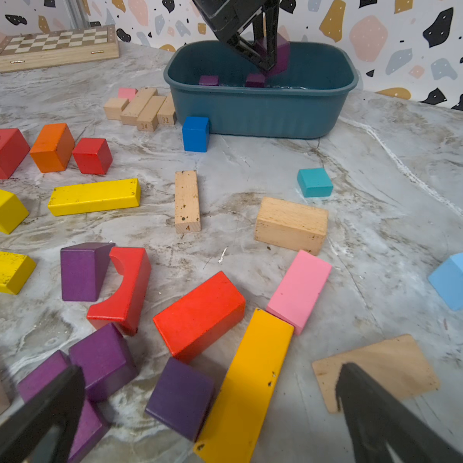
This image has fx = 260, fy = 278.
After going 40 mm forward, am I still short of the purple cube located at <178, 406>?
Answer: no
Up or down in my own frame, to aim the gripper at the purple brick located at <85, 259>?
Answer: down
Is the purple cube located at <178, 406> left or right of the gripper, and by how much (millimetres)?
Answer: left by 20
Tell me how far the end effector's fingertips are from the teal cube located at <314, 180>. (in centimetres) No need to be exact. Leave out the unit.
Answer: 23
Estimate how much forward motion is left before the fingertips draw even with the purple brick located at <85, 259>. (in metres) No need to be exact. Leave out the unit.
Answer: 0.12
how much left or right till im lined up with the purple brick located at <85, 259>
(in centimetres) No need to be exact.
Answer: left by 11
